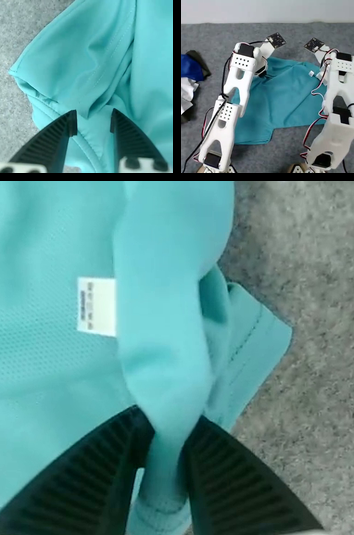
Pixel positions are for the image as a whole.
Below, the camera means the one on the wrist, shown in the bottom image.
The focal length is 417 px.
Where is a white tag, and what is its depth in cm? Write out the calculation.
Pixel: (96, 304)
Edges: (96, 277), (96, 334)
Span in pixels = 334 - 277 = 57 px
Real span ~ 1.8 cm
Depth = focal length * real span / span in pixels = 417 * 1.8 / 57 = 13.2 cm
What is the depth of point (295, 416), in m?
0.18
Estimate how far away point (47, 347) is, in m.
0.13
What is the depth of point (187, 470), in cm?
11.2
